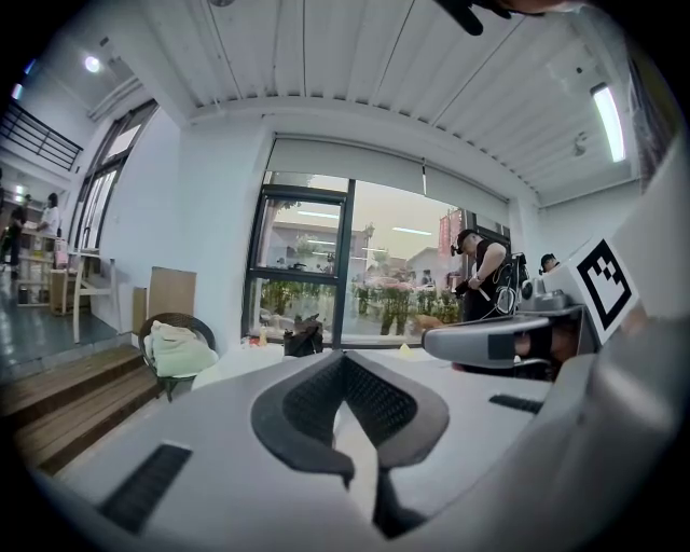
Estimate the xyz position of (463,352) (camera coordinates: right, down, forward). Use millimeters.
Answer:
(93, 62, 102)

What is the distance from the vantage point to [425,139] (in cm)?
147.4

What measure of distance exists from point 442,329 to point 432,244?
6.608 ft

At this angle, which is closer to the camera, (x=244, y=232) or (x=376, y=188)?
(x=244, y=232)

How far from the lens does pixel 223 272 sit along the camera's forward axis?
115.0cm

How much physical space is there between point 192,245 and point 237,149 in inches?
39.70

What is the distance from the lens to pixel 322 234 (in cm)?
159.8

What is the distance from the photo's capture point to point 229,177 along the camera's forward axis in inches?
46.32

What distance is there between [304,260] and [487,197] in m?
2.789

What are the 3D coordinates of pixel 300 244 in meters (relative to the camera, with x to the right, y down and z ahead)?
(-0.425, -0.274, 1.566)

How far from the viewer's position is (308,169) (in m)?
1.500

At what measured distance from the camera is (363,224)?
1663 mm

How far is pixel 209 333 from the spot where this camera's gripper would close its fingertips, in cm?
144.5

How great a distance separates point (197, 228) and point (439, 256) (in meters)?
2.570

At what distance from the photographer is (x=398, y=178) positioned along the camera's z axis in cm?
163.8

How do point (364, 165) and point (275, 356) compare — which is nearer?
point (275, 356)

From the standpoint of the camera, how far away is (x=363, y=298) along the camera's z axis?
65.10 inches

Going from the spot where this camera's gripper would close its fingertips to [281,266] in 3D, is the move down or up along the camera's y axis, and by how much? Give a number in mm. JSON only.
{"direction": "up", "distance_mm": 102}

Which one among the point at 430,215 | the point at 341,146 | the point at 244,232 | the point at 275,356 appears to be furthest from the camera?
the point at 430,215

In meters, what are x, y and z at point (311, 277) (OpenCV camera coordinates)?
(-0.308, 0.055, 1.534)

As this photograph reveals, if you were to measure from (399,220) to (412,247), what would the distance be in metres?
0.340

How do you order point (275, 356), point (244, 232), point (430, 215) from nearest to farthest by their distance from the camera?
point (275, 356)
point (244, 232)
point (430, 215)

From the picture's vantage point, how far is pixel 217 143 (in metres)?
1.162

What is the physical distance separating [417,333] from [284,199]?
2.110m

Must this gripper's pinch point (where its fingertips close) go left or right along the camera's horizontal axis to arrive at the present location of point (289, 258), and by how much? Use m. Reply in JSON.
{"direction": "left", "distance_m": 0.535}

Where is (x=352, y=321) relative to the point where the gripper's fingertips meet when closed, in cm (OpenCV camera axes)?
(8.2, 46.2, 151.7)

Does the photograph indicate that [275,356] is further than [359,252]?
No
